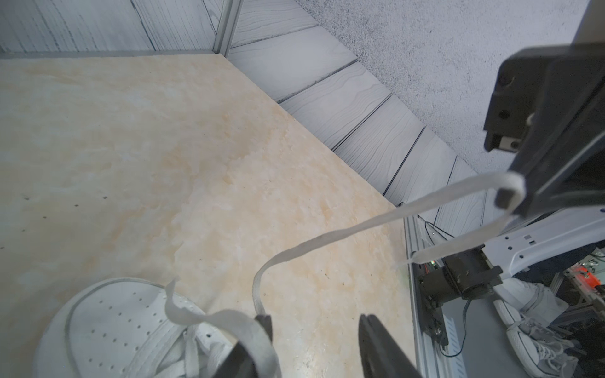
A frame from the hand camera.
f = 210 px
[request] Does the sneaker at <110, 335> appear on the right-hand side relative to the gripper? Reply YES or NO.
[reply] NO
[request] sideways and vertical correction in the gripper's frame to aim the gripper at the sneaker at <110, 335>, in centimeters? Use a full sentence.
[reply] The gripper should go 13.2 centimeters to the left and 4.9 centimeters down.
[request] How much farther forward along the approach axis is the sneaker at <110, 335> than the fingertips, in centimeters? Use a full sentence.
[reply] Only counting the approach direction, the sneaker at <110, 335> is forward of the fingertip plane by 2.5 centimeters.
